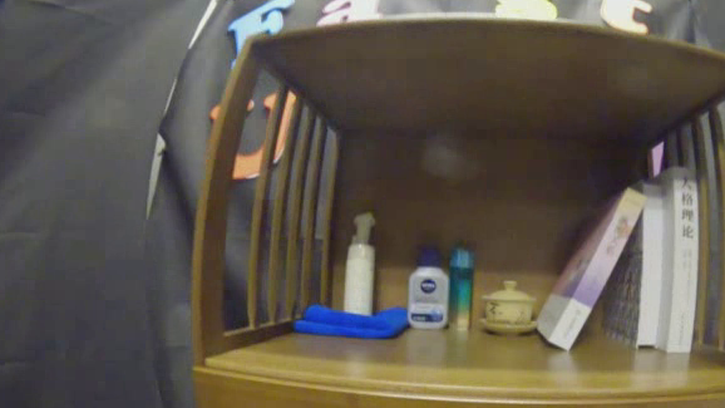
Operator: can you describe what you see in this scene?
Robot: a brown wooden shelf with slatted sides stands in front of a dark fabric backdrop with some colorful letters on it. on the shelf there's a blue cloth, a few bottles, a small lidded cup and some books leaning at the right end.
Operator: Quick one: depth of the surface at (322, 349)? Reply in plain English.
Robot: It's 41.1 cm away.
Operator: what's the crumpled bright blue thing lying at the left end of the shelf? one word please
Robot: cloth
Operator: Estimate the distance from the camera to the blue cloth at (351, 322). Reply in plain English.
Robot: It's 49.9 cm away.
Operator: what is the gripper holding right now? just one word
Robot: nothing
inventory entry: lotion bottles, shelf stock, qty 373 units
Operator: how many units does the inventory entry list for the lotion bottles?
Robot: 373 units
